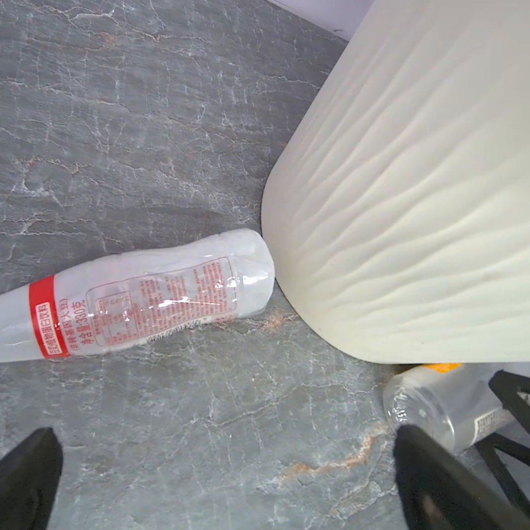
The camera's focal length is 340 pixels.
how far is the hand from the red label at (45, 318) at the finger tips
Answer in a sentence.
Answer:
It measures 13.2 centimetres.
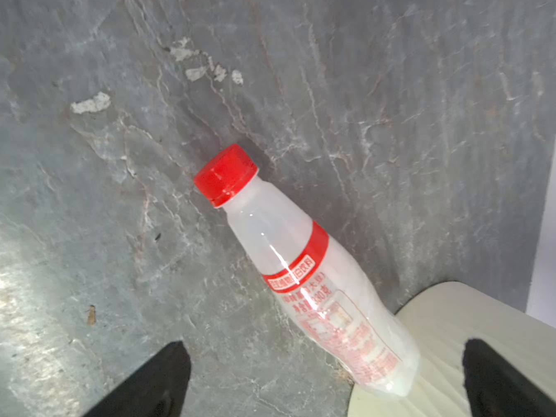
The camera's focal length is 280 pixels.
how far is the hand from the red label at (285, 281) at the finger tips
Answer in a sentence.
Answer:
It measures 6.4 centimetres.
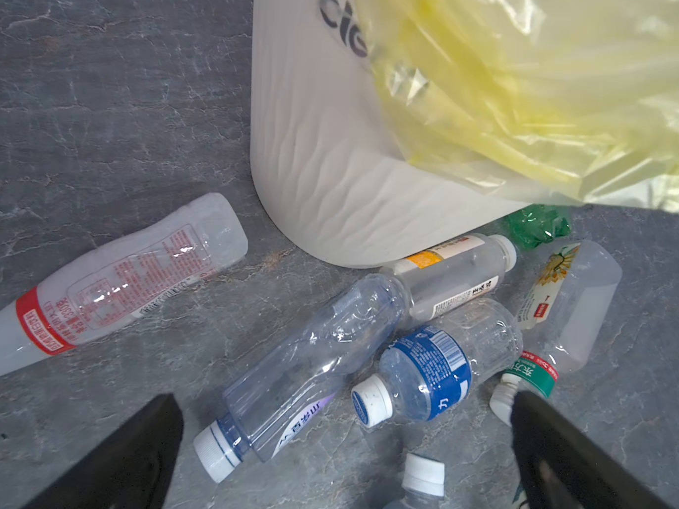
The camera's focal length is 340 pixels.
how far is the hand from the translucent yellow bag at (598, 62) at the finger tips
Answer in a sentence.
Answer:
It measures 10.9 centimetres.
